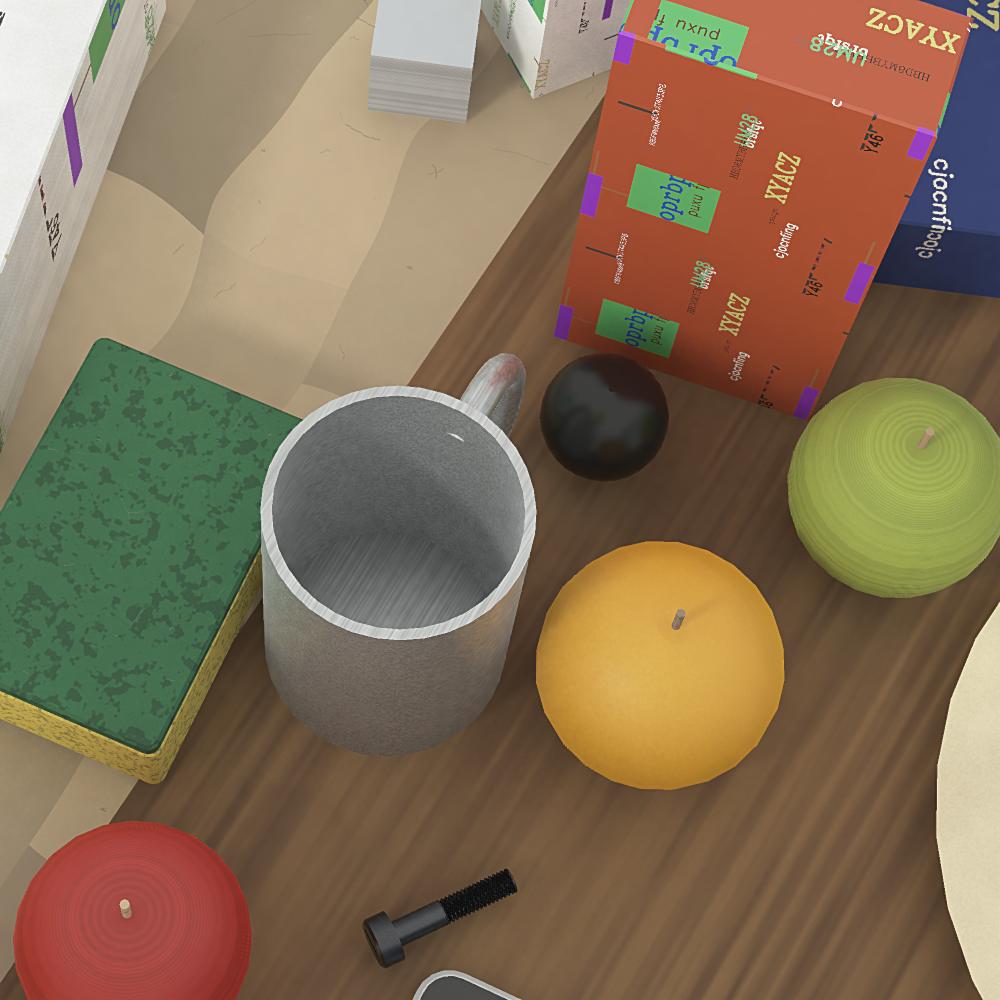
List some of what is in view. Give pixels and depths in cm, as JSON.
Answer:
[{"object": "block", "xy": [423, 58], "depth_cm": 79.9}, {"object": "ball", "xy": [604, 417], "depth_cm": 74.8}]

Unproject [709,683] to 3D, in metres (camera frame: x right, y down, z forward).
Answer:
(0.058, 0.051, 0.690)

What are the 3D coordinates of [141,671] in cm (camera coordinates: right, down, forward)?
(-10.2, 4.9, 70.6)

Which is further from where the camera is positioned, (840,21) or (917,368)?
(917,368)

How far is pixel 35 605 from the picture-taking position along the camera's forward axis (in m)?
0.712

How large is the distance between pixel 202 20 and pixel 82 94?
3.84 inches

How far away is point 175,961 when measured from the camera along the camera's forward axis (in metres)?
0.656

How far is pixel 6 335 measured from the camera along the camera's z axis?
0.737 m

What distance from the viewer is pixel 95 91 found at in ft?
2.516

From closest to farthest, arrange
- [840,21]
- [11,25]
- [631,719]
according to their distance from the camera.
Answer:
[840,21] → [631,719] → [11,25]

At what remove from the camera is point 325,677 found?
0.689m

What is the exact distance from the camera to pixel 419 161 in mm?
822

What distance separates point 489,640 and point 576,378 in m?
0.108

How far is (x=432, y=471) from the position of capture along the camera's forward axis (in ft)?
2.352

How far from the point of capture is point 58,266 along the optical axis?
780 mm

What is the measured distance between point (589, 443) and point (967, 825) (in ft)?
0.522

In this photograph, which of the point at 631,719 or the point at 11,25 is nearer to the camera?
the point at 631,719

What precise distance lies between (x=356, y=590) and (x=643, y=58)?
0.646 feet
